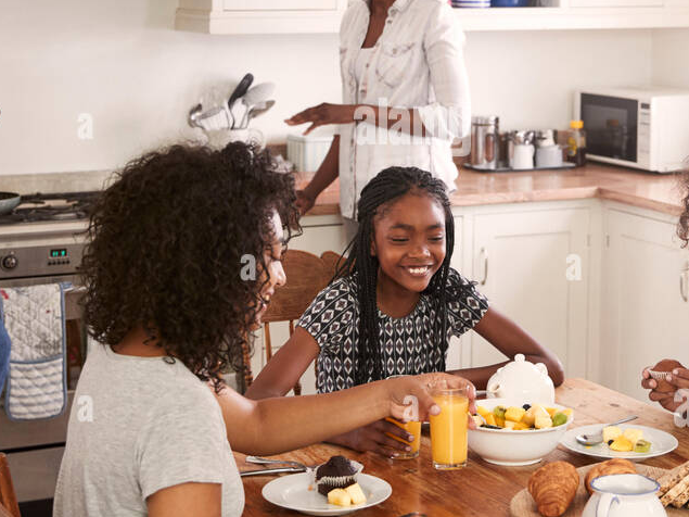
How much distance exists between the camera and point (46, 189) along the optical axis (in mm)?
4038

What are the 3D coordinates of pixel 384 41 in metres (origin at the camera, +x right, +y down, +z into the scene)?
(0.10, -0.55, 3.46)

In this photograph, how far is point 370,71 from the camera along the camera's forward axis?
350 centimetres

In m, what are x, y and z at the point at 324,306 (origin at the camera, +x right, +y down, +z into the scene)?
(-0.03, 0.09, 2.52)

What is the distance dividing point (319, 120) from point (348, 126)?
0.62 ft

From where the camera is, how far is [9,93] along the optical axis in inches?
157

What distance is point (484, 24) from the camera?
428cm

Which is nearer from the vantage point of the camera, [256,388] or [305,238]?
[256,388]

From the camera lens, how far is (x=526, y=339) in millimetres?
2625

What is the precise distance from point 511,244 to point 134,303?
2565 millimetres

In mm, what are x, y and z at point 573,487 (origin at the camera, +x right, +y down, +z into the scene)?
(299, 297, 1809)

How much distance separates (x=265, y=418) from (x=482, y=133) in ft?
8.45

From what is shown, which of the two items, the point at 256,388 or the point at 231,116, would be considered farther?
the point at 231,116

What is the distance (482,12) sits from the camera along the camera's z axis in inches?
168

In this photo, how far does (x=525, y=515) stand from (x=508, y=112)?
119 inches

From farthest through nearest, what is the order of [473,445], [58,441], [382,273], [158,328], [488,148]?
[488,148] > [58,441] > [382,273] > [473,445] > [158,328]

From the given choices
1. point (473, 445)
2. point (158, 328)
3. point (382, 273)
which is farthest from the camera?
point (382, 273)

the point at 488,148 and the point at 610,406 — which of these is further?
the point at 488,148

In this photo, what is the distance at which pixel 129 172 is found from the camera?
1.73m

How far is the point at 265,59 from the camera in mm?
4285

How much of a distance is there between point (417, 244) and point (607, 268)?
74.2 inches

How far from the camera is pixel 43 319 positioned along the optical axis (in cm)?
350

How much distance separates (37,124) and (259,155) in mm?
2432
